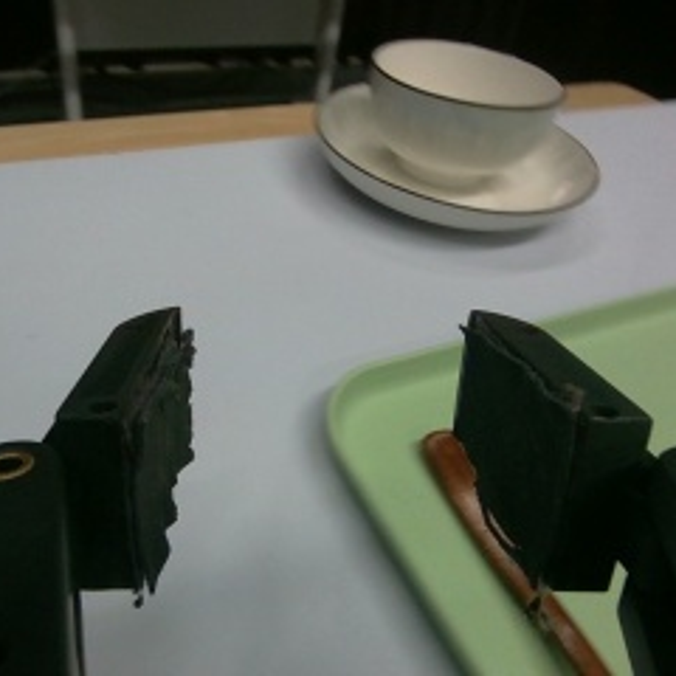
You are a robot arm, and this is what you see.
(1) Would turning the camera to the left make the cup drift toward the edge of the frame?
Solution: Yes.
(2) To tow the saucer at <556, 176> closer to the centre of the photo, which side of it should the rope be tied to, left or right?
Solution: Left.
